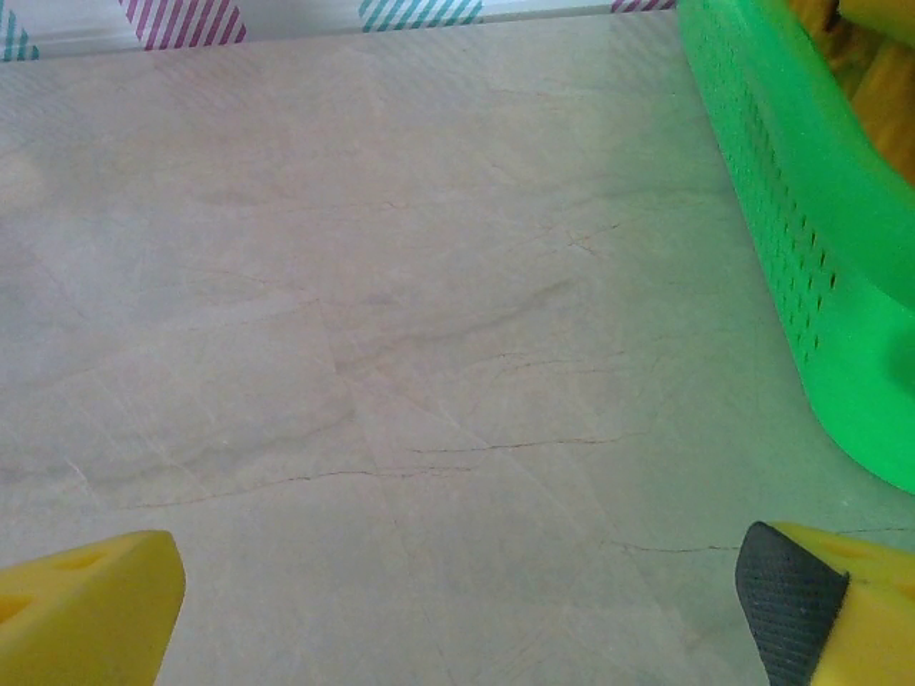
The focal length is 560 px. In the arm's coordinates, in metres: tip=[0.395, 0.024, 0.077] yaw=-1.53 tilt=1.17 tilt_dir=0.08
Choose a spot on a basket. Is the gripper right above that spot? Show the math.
Basket: pixel (827, 207)
Spot straight below the gripper: (485, 650)
Error right in the image ≈ 0.071 m
Error up in the image ≈ 0.052 m
Image right, in the arm's axes = (cos(yaw), sin(yaw)) = (cos(-1.53), sin(-1.53)) = (0.041, -0.999)
Image up, in the arm's axes = (-sin(yaw), cos(yaw)) = (0.999, 0.041)
Move = error right * image right + error up * image up = 0.071 * (0.041, -0.999) + 0.052 * (0.999, 0.041) = (0.055, -0.069) m
New position = tip + move = (0.395, 0.024) + (0.055, -0.069) = (0.450, -0.045) m
Length of the move = sqrt(0.055^2 + (-0.069)^2) = 0.088 m
Lined up (within 0.02 m)? 0.088 >= 0.02, so no
